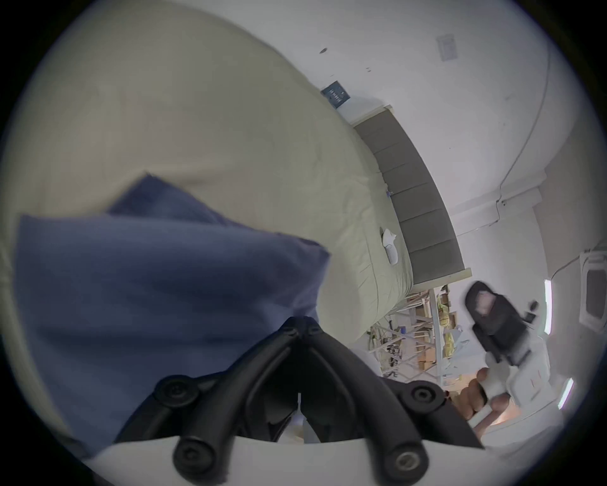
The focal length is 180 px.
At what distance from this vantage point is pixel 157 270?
0.092 m

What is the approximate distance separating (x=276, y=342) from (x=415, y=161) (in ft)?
3.544

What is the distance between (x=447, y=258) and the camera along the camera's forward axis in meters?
0.669

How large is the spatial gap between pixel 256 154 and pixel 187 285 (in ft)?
0.570

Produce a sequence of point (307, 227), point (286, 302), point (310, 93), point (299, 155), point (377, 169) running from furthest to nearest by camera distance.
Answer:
1. point (377, 169)
2. point (310, 93)
3. point (299, 155)
4. point (307, 227)
5. point (286, 302)

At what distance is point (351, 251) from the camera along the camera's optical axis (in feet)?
1.154

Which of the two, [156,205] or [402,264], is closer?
[156,205]

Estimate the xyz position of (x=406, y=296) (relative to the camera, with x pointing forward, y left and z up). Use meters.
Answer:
(0.715, -0.468, -0.242)

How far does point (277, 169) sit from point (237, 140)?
0.069m

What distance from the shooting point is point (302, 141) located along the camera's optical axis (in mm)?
322

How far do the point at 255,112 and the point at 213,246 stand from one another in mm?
229

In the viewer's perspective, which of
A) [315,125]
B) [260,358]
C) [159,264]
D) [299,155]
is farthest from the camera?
[315,125]

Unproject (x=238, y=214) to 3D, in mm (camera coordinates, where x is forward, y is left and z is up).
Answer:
(163, 63, 28)

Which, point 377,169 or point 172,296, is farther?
point 377,169

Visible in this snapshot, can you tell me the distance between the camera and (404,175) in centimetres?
83.4

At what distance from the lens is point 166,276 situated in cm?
9.7

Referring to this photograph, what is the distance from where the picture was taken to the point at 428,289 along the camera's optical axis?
723 millimetres

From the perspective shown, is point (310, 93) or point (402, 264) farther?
point (402, 264)

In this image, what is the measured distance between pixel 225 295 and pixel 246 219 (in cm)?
7.6

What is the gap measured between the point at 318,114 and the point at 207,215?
548 millimetres

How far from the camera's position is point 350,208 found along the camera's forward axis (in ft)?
1.367

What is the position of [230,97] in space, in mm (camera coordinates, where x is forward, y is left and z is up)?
(188, 106, 211)

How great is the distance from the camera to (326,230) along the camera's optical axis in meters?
0.294
